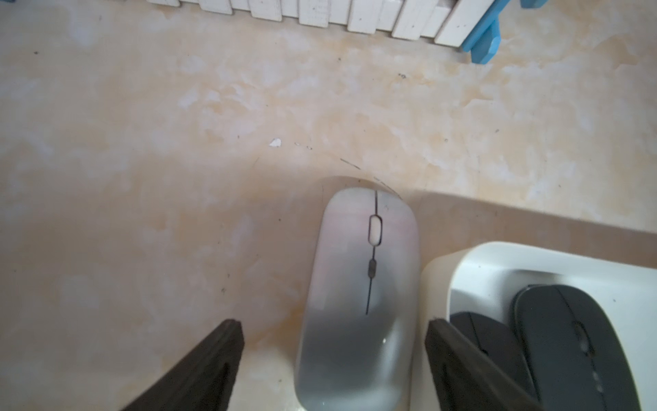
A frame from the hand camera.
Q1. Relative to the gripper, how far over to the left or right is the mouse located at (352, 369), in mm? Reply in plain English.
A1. Relative to the jaws, the side-to-side position of the mouse located at (352, 369) is 10 mm right.

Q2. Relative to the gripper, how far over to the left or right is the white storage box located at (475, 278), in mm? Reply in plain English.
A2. Relative to the jaws, the side-to-side position of the white storage box located at (475, 278) is 89 mm right.

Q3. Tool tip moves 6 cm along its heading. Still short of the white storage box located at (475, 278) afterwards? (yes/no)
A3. No

